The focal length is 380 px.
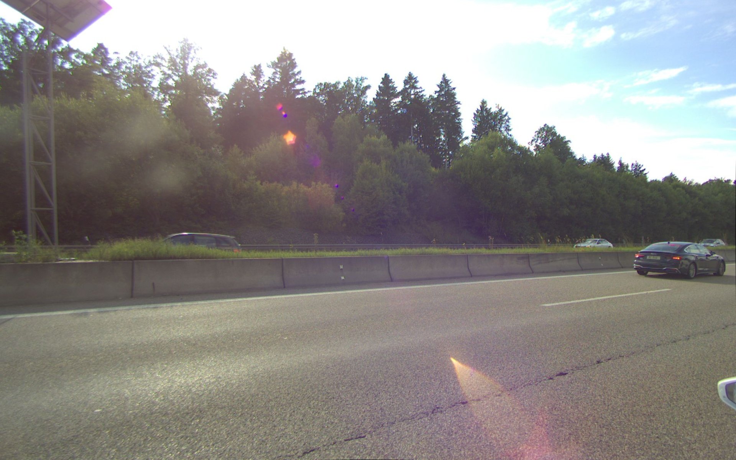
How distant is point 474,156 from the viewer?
4635cm

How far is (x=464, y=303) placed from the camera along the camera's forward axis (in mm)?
8043

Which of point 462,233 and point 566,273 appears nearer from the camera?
point 566,273

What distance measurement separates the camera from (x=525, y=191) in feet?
151

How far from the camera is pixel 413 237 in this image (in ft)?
136

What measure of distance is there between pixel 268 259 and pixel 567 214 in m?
52.0

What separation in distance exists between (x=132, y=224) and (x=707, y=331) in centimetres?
3217

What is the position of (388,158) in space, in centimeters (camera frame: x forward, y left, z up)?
(4644, -213, 880)

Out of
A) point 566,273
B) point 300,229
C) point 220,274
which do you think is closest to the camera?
point 220,274

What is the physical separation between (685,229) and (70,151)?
94654mm

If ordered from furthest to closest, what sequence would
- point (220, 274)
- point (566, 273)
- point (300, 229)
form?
point (300, 229) → point (566, 273) → point (220, 274)

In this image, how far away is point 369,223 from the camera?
38.9 m

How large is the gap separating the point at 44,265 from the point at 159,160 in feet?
70.4

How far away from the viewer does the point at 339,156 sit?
56.6 metres

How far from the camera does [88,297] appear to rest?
8019 mm

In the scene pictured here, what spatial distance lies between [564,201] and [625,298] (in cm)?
5109

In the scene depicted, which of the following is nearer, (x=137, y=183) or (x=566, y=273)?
(x=566, y=273)

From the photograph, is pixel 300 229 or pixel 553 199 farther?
pixel 553 199

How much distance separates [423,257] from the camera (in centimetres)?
1303

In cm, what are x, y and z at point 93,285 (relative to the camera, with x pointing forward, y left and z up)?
(824, 606, -111)

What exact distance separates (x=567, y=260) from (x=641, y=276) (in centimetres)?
348

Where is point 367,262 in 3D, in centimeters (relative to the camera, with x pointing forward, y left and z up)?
(1187, 9, -91)

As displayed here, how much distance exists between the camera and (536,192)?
49.4 m
